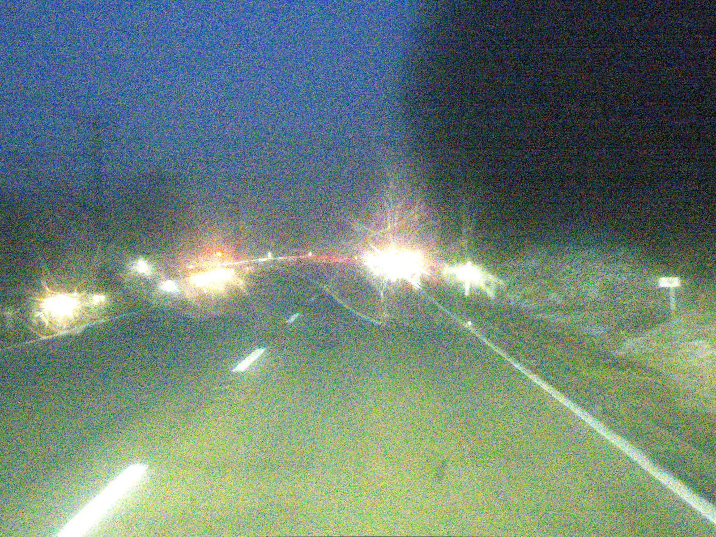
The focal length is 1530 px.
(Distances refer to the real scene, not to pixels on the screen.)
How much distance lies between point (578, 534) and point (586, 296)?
27.0 m

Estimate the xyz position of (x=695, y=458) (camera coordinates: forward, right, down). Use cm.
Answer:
(1082, 238, 133)

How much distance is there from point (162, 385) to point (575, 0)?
71.1ft

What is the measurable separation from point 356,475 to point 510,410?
4.45 metres

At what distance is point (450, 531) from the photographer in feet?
26.9

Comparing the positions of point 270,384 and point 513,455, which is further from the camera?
point 270,384

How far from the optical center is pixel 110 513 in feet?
28.2

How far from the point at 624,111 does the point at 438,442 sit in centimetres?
2838

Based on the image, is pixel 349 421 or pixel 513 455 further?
pixel 349 421

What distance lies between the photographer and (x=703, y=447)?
11.0 metres

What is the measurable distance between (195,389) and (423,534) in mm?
8161

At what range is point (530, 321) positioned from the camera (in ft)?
90.5

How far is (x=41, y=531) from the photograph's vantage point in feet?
26.7

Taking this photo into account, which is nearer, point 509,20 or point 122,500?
point 122,500

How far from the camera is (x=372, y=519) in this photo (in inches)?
336

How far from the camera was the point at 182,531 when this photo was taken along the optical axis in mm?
8195

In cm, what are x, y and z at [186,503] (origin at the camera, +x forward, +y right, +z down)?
(897, -100, 136)

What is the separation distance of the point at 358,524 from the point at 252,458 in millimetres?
2714

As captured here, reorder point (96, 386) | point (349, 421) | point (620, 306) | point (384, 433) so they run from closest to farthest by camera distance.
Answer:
point (384, 433)
point (349, 421)
point (96, 386)
point (620, 306)

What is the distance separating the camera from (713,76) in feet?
101

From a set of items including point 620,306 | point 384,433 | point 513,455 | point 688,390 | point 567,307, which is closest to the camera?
point 513,455

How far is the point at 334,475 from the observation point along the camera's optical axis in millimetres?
10041

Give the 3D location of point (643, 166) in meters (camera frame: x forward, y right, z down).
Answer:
(37.10, 6.93, -2.45)
